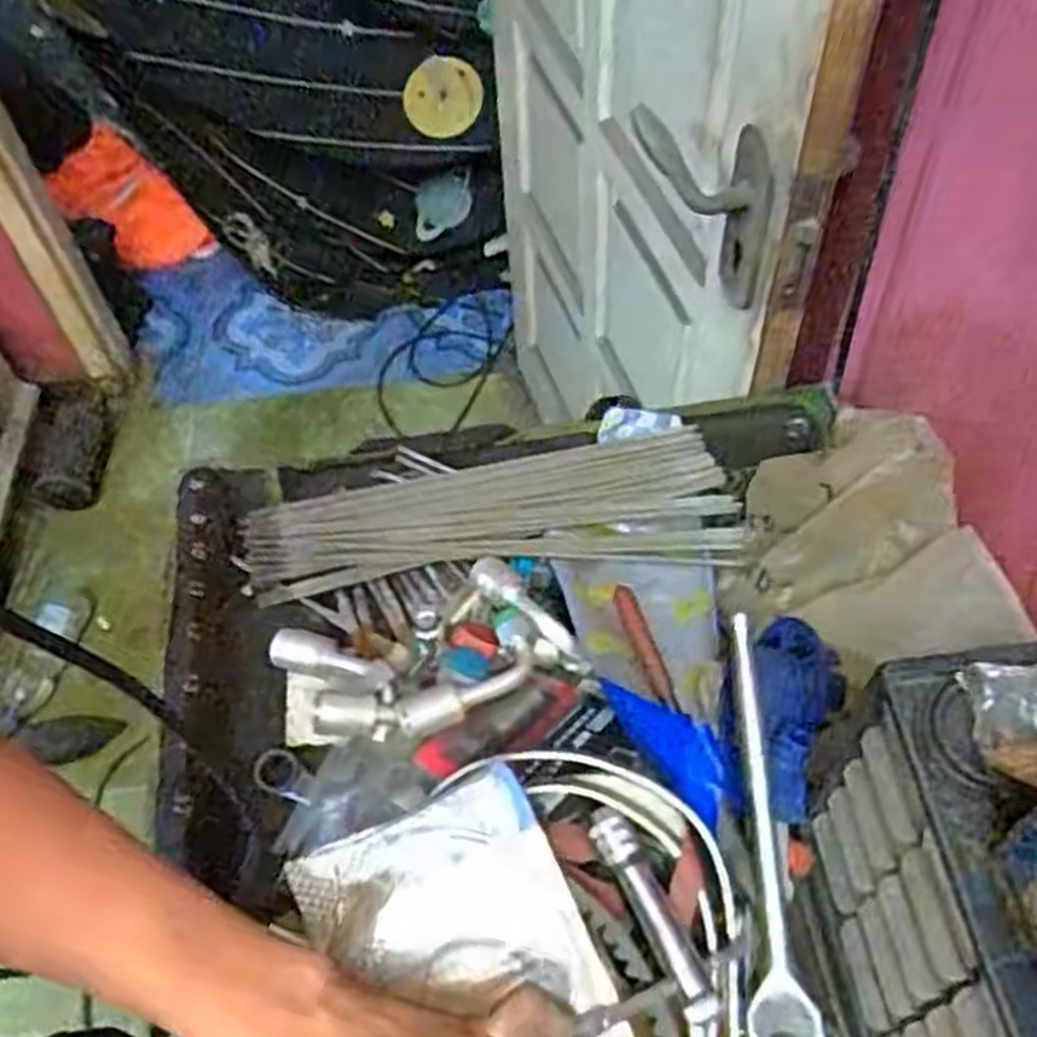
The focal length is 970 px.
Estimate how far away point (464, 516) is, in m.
0.696
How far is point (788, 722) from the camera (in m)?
0.542
